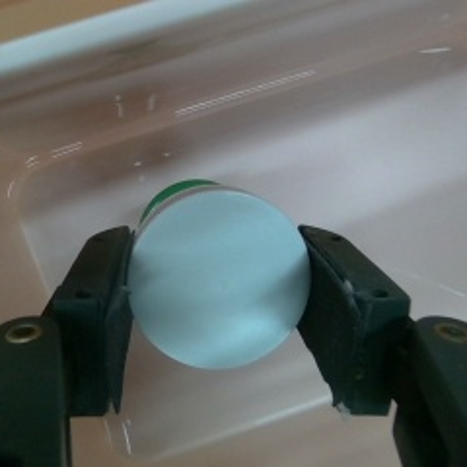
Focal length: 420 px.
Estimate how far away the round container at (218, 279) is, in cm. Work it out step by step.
Physical size ≈ 4.1 cm
Opposite edges: (219, 185), (219, 368)
Apparent size = 368 - 185 = 183 px
Distance = focal length × physical size / apparent size = 420 × 4.1 / 183 = 9.4 cm
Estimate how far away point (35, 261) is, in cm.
17.4
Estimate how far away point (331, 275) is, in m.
0.083
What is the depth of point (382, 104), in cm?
17.6
